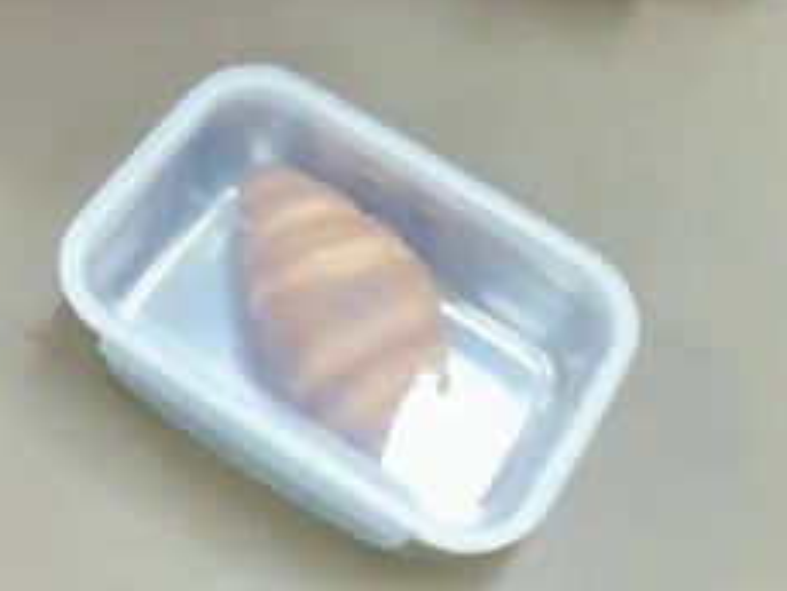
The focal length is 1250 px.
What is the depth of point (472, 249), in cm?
48.4
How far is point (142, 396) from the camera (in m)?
0.472
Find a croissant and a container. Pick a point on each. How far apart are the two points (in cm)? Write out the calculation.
Croissant: at (345, 304), depth ~ 45.2 cm
Container: at (159, 259), depth ~ 49.5 cm
Offset in the image plane ~ 7.4 cm
Depth offset = 49.5 - 45.2 = 4.3 cm
Total distance = sqrt(offset in the image plane**2 + depth offset**2) = sqrt(7.4**2 + 4.3**2) = 8.6 cm
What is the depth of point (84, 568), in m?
0.439
